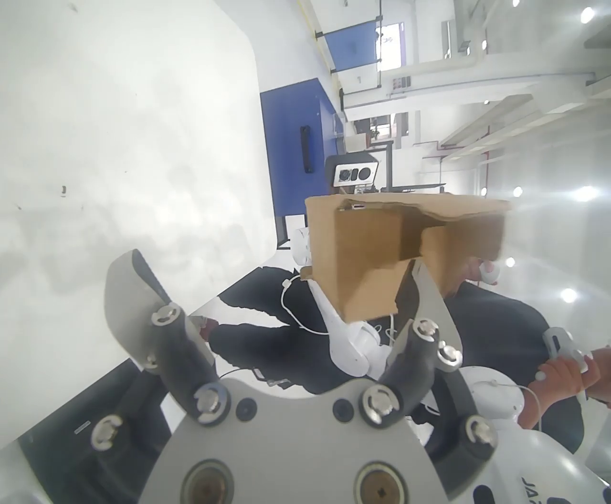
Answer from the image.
> What's the distance to pixel (80, 362) from the camera position (centimeters)? Round it. Number only.
23
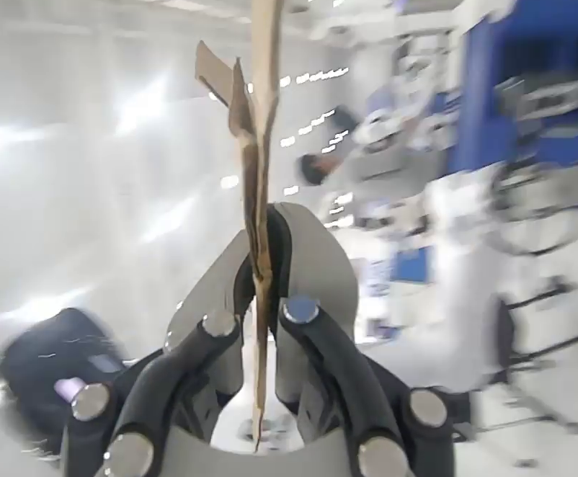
> What's the distance to pixel (73, 185) from the camera position (centimeters)? Round it. Number only.
321
